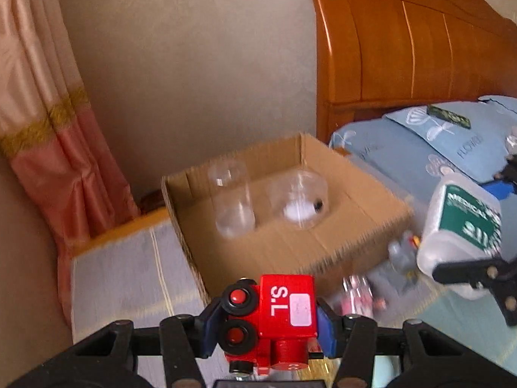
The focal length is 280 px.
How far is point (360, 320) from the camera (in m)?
0.099
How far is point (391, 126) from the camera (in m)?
0.827
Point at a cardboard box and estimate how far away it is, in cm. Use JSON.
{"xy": [365, 215], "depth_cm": 38.2}
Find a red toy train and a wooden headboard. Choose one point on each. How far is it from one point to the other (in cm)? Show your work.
Red toy train: at (269, 326), depth ≈ 12.6 cm
Wooden headboard: at (395, 45), depth ≈ 72.6 cm
Gap in the image plane ≈ 81.8 cm
Depth gap = 72.6 − 12.6 = 60.0 cm
Straight-line distance = √(gap in the image plane² + depth gap²) = √(81.8² + 60.0²) = 101.4 cm
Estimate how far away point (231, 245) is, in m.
0.364
